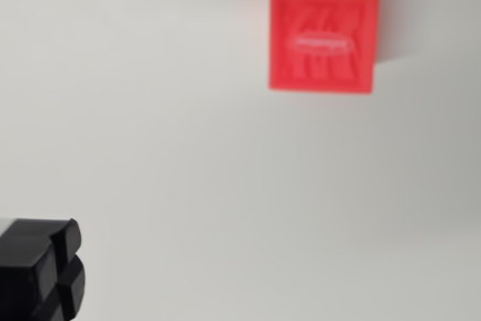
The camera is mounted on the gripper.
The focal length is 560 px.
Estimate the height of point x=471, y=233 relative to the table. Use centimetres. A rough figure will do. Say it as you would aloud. Zero centimetres
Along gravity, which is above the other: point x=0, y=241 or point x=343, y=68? Point x=0, y=241
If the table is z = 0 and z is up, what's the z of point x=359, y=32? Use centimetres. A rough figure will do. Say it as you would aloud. Five centimetres
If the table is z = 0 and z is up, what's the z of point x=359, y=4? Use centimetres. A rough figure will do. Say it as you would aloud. Five centimetres
